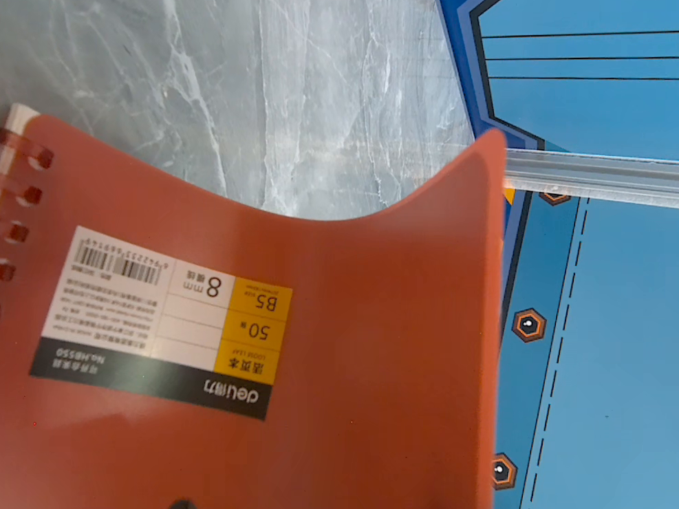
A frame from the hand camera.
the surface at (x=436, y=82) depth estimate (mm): 433
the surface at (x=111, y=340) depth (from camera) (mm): 131
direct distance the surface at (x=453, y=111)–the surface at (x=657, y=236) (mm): 360
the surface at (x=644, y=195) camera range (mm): 654
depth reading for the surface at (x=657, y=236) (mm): 646
